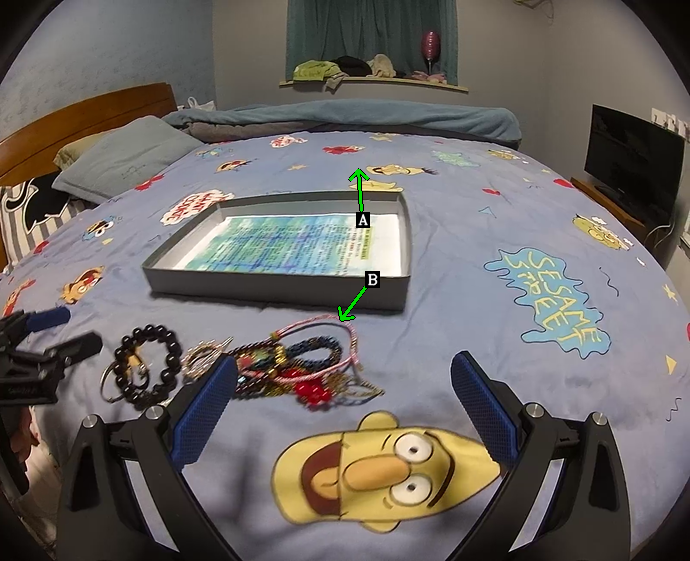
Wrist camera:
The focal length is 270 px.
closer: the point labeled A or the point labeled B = the point labeled B
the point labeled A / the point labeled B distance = 0.454 meters
